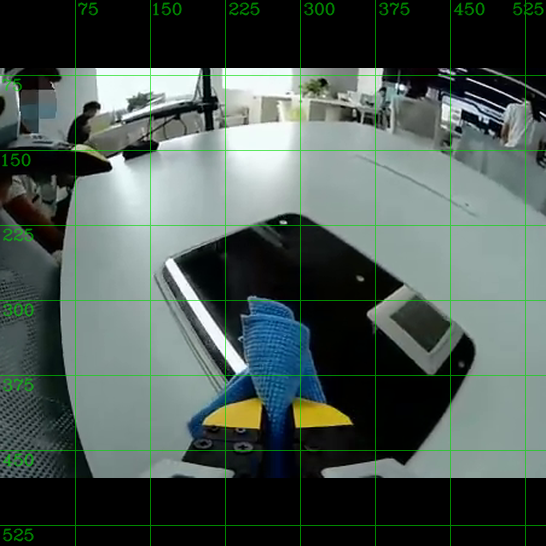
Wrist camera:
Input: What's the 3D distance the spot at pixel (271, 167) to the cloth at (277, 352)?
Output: Somewhere around 373 mm.
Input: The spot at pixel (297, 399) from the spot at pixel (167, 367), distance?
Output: I get 90 mm.
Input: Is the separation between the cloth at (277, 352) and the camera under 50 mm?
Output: no
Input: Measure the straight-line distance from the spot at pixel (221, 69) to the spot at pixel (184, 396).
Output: Just about 5144 mm.
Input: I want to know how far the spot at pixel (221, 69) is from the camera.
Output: The depth is 3487 mm.
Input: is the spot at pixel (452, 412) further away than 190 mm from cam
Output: no
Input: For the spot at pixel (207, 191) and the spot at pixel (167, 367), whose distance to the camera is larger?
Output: Probably the spot at pixel (207, 191).
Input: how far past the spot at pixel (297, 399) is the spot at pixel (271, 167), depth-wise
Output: I'd say 311 mm.
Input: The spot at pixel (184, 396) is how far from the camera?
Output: I'd estimate 130 mm.
